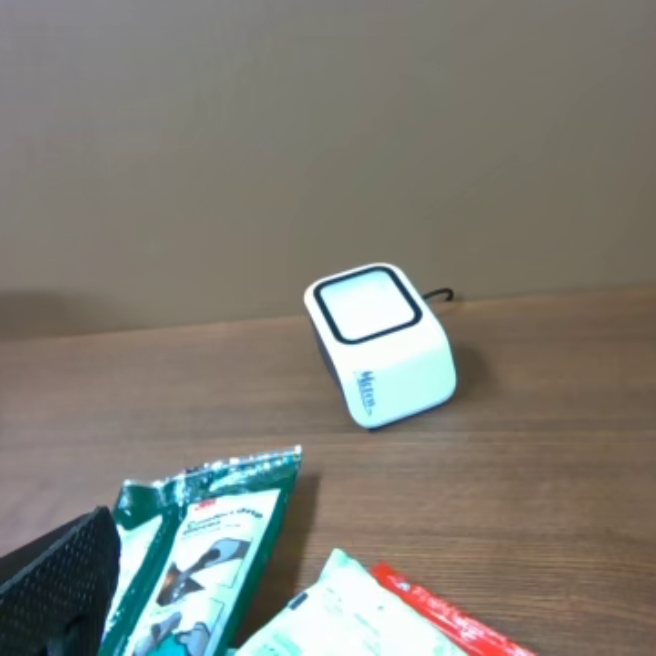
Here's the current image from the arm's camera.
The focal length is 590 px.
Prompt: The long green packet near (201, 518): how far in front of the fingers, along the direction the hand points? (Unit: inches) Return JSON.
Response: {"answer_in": 8.0}

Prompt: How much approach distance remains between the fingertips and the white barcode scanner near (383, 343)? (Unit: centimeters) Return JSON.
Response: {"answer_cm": 32.6}

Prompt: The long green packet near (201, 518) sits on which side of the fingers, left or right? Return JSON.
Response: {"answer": "left"}

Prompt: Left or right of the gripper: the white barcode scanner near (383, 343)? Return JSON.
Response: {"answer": "left"}

